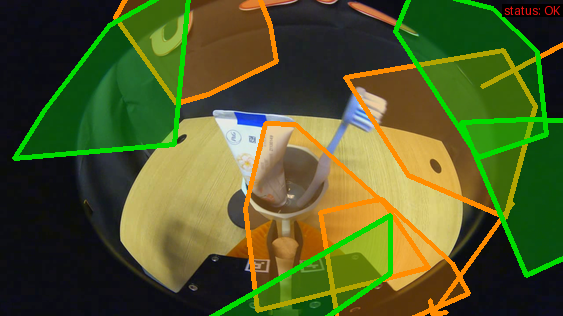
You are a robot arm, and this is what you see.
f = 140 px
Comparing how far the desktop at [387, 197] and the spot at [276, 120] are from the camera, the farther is the desktop at [387, 197].
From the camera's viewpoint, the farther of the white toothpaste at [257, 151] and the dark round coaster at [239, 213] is the dark round coaster.
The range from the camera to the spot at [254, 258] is 69 mm.
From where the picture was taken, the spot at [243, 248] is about 82 mm away.
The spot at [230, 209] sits 215 mm from the camera.
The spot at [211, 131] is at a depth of 391 mm.
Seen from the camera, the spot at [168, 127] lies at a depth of 483 mm.
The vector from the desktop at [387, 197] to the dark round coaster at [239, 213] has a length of 266 mm.
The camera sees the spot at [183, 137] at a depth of 407 mm.
